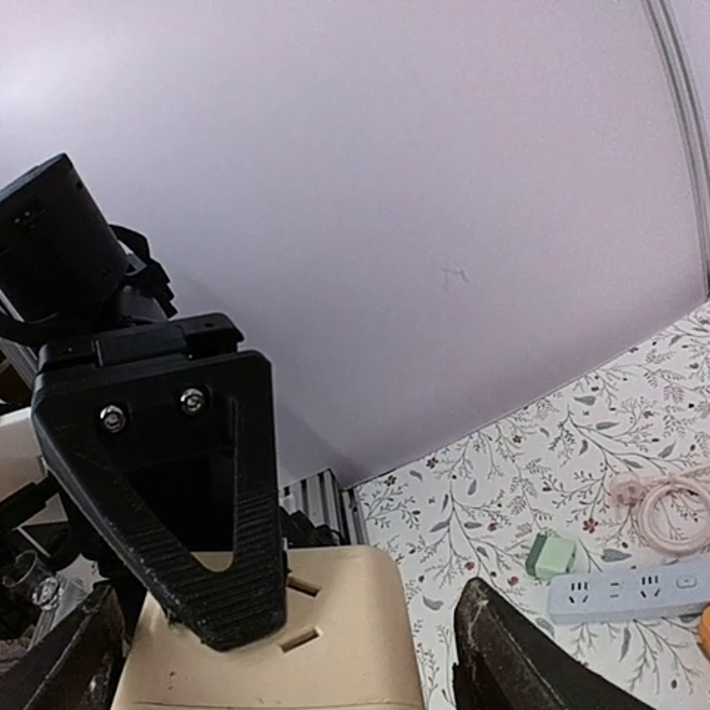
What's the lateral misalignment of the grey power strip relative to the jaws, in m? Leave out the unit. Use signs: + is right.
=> 0.345
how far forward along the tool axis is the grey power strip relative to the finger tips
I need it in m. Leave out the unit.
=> 0.136
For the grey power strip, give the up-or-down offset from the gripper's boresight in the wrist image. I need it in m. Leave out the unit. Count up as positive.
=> -0.238
